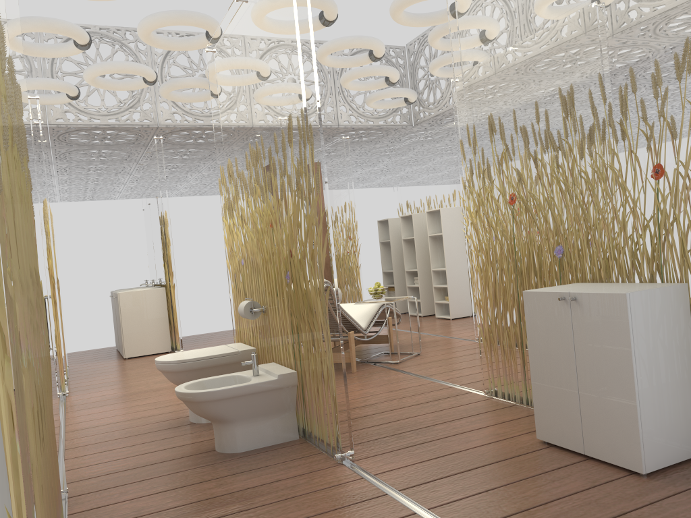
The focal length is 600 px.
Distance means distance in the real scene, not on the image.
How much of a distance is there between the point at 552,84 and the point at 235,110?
1.95m

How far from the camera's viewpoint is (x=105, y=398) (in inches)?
192

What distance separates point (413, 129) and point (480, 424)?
6599 mm

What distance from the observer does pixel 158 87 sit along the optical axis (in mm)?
7466

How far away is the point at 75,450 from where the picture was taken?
3471 mm

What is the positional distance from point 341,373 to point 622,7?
2.09m

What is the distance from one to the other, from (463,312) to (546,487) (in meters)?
5.62

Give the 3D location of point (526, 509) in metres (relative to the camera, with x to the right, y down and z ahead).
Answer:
(0.66, 0.91, 2.17)

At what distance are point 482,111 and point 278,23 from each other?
51.9 inches

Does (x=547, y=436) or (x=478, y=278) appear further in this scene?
(x=478, y=278)

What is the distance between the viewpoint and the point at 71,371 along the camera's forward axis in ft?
21.4

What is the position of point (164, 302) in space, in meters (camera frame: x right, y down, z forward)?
(-2.20, 0.53, 7.29)

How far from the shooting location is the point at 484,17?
3476 millimetres

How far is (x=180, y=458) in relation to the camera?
10.4ft

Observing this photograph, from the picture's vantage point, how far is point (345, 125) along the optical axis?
853 centimetres

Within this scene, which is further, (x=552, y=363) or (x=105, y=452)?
(x=105, y=452)

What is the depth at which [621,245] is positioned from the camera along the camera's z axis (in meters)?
2.76

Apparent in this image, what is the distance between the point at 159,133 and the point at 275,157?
5.13 metres

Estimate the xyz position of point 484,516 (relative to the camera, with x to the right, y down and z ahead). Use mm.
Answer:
(497, 923, 2145)

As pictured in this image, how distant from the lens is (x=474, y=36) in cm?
357

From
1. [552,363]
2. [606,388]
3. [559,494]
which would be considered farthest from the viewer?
[552,363]

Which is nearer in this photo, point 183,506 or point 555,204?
point 183,506

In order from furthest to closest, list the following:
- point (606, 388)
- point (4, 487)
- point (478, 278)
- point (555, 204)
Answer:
1. point (478, 278)
2. point (555, 204)
3. point (606, 388)
4. point (4, 487)
